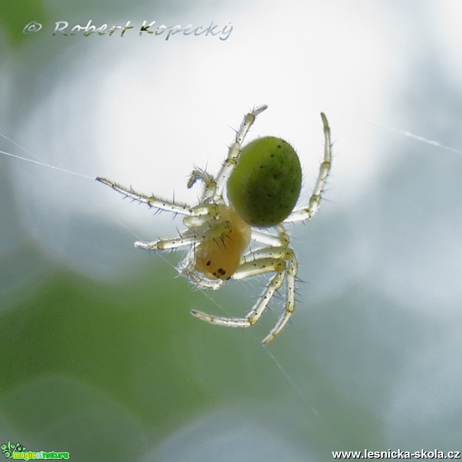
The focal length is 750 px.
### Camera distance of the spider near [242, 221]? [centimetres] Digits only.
3.6

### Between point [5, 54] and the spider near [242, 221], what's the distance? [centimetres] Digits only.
1.5

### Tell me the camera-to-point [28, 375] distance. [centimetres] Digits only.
4.3

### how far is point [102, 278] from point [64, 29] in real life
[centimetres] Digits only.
1.5

